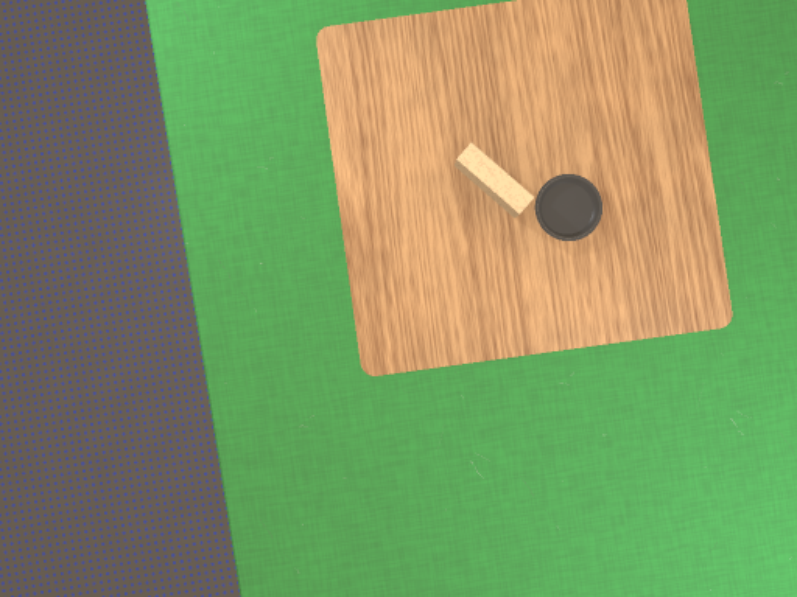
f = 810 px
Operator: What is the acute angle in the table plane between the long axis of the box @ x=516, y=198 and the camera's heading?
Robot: 46°.
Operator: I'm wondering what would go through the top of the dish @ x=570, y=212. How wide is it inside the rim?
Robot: 5.3 centimeters.
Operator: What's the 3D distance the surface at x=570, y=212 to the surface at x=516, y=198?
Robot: 5.9 centimeters.
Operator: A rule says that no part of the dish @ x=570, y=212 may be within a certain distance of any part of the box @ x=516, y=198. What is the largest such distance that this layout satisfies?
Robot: 0.4 centimeters.
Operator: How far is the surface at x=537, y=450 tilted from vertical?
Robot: 90°.
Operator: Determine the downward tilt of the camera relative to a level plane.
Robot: 89°.
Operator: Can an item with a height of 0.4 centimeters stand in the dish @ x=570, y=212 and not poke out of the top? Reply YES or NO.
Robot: YES.
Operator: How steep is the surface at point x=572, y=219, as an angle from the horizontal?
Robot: 0°.
